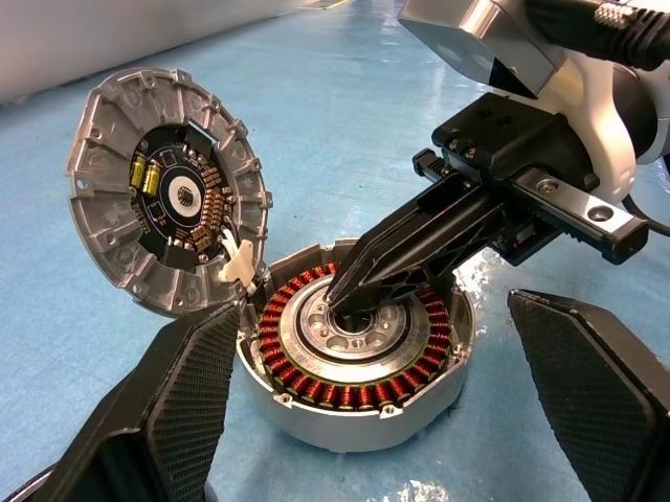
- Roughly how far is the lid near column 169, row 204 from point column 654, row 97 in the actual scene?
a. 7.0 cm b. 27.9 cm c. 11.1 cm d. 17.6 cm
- d.
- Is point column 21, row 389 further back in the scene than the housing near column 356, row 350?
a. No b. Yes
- b.
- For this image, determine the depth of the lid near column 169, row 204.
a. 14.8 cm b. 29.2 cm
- a.
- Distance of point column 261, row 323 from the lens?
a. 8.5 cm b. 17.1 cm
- b.
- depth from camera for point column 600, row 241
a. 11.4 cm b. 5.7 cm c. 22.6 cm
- a.
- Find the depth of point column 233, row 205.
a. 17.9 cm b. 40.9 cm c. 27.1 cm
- a.
